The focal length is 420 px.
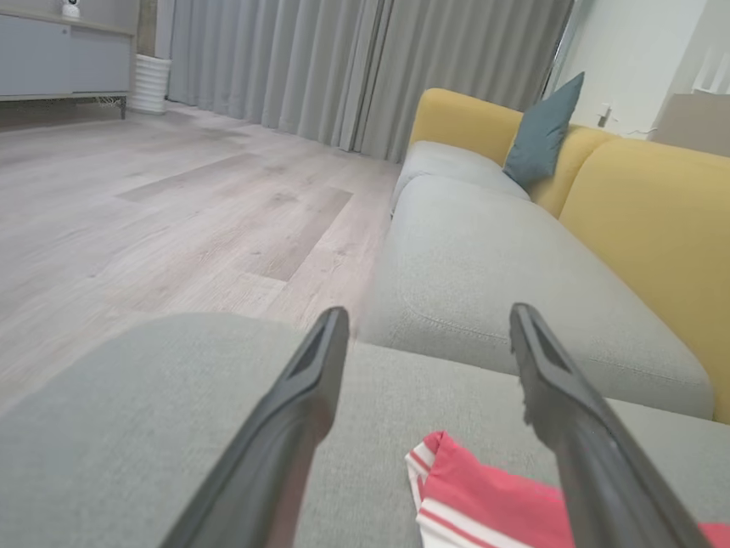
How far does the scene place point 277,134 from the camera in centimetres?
348.4

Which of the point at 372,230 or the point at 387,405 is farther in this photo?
the point at 372,230

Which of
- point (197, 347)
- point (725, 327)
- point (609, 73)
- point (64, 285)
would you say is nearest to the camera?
point (197, 347)

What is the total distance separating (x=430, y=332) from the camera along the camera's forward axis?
0.575m

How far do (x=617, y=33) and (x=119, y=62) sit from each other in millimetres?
2777

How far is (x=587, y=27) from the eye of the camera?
2.595 metres

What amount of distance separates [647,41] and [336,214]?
1664 millimetres

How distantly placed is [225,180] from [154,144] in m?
0.582

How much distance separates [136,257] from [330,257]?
58.1cm

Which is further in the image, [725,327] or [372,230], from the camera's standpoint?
[372,230]

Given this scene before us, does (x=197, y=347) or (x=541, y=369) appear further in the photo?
(x=197, y=347)

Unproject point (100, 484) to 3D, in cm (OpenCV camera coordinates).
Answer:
(-15.0, 12.1, 25.2)

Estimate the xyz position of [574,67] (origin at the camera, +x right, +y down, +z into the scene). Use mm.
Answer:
(1432, -1429, 2688)

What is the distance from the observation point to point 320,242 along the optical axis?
5.312ft

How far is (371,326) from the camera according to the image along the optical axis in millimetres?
652

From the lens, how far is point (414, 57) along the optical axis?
131.07 inches

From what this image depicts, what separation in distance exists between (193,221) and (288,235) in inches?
12.72

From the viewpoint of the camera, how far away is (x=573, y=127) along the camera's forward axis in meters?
1.737

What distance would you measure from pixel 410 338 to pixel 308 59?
341.1 centimetres

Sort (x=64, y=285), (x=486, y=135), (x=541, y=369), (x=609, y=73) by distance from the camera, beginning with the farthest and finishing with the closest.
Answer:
(x=486, y=135), (x=609, y=73), (x=64, y=285), (x=541, y=369)

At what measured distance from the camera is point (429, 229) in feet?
2.887

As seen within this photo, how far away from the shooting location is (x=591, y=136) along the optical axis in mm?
1544

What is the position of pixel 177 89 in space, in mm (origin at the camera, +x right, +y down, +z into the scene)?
(-1529, -1520, 3660)
